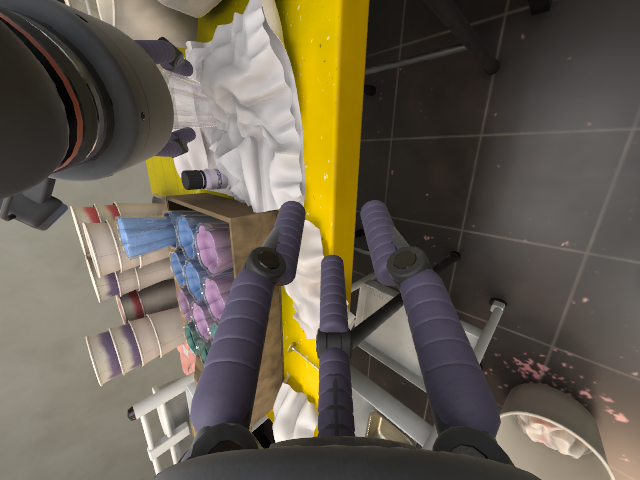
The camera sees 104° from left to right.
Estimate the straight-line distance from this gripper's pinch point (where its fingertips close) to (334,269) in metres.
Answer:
0.018

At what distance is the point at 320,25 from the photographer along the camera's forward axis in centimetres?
17.1

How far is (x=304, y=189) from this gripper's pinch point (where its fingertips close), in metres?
0.098

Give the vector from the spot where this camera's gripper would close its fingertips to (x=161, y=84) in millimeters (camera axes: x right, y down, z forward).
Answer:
(-105, -98, 25)

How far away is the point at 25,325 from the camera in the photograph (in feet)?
3.684

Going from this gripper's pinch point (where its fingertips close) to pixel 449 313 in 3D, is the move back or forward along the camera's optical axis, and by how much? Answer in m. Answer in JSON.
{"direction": "back", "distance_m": 0.061}

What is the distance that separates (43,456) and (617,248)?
8.202 feet

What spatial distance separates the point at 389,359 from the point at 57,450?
181.7 centimetres

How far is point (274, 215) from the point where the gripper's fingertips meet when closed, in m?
0.130

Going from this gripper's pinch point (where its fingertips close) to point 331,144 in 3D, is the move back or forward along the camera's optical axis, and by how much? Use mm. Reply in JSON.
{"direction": "forward", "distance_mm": 56}

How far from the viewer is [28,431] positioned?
3.975ft

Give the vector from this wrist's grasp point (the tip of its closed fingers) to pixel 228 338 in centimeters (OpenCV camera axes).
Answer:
(-3.0, 2.4, -6.6)

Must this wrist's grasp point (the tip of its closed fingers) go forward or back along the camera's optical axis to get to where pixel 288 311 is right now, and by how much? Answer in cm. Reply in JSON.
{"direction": "forward", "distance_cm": 14.6}

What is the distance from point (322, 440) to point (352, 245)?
0.188 meters

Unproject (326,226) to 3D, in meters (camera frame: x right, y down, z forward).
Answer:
(0.005, -0.011, 0.208)

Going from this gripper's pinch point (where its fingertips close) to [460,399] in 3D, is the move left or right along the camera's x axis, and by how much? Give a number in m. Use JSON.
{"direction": "right", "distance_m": 0.023}

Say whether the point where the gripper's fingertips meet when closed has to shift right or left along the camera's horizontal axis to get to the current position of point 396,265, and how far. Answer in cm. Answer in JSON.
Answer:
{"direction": "right", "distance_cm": 1.9}

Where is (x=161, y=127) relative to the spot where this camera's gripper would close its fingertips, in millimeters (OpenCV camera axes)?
(-107, -72, 27)

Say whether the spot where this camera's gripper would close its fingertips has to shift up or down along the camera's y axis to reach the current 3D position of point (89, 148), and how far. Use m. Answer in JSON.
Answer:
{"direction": "up", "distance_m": 0.045}

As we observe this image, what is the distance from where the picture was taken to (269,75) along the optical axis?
195mm
